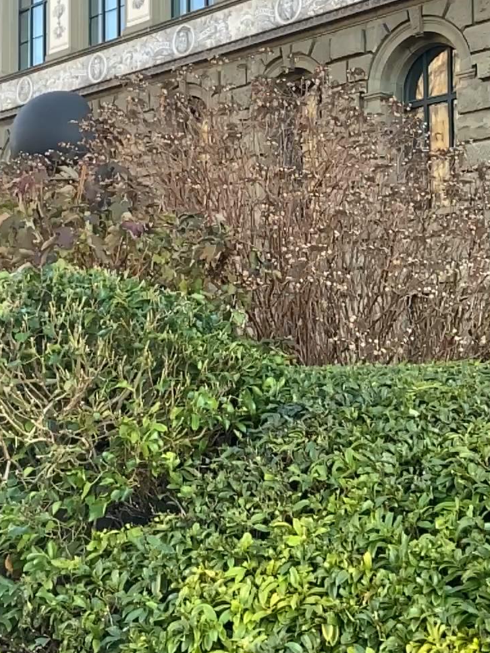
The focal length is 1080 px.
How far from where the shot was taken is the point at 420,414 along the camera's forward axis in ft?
13.0

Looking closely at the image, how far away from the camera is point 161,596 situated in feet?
11.2

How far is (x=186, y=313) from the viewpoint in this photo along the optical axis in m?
4.67

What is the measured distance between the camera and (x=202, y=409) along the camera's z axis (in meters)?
4.30

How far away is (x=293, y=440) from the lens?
4.04 metres

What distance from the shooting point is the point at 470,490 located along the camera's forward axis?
330 cm

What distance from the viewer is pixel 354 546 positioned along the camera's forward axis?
3.25m

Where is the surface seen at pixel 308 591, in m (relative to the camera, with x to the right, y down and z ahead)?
(0.18, 0.76, 3.14)

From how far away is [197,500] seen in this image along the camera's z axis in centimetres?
386

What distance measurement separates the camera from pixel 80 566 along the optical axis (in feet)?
12.1
